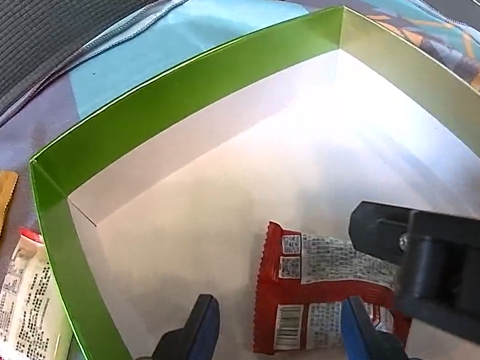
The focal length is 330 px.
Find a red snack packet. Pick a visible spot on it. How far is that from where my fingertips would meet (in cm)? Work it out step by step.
Where the fingertips would meet: at (283, 307), depth ≈ 13.1 cm
Red snack packet: at (308, 274), depth ≈ 15.2 cm
Forward = object depth - fingertip depth = 15.2 - 13.1 = 2.1 cm
Right of the fingertips ≈ 1.2 cm
Down from the fingertips ≈ -1.1 cm
Distance = √(forward² + right² + down²) = √(2.1² + 1.2² + (-1.1)²) = 2.7 cm
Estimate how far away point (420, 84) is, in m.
0.165
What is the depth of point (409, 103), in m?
0.180
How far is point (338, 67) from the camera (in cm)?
21.1
